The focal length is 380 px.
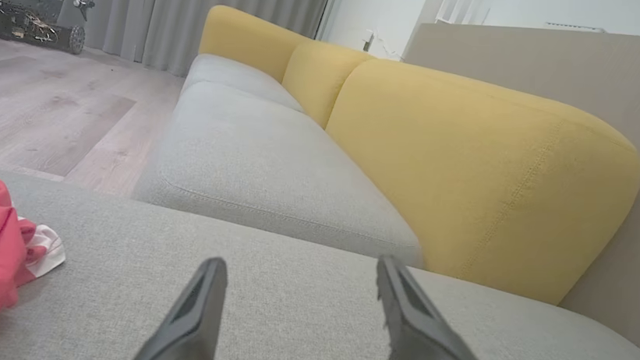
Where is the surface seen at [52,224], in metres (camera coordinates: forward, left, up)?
(0.329, 0.243, -0.039)

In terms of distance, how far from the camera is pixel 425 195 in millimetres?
900

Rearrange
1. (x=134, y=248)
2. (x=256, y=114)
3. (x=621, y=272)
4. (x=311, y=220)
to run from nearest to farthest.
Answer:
(x=134, y=248), (x=311, y=220), (x=621, y=272), (x=256, y=114)

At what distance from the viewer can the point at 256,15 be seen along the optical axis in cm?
351.8

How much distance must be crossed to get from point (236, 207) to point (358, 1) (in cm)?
249.9

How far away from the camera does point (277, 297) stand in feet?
1.112

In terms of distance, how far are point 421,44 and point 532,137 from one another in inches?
49.52

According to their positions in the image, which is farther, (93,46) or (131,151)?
(93,46)

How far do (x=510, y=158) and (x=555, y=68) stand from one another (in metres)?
0.542

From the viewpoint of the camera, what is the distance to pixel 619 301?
748 mm

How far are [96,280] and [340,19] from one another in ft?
10.131

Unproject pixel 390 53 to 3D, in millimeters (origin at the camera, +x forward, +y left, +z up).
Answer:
(2080, -361, 641)

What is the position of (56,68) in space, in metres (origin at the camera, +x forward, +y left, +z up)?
(2.259, 1.564, 0.669)

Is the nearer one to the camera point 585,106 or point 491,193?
point 491,193

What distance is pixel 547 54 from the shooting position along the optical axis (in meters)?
1.141

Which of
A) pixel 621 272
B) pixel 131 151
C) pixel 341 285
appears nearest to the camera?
pixel 341 285

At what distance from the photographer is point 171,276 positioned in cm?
31.3

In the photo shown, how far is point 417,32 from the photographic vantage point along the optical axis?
1904 millimetres

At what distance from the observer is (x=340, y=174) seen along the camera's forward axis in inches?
35.35

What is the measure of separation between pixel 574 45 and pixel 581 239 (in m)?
0.582

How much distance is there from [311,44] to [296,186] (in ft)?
6.321

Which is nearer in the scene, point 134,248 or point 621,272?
point 134,248

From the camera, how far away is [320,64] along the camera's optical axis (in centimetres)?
204.8
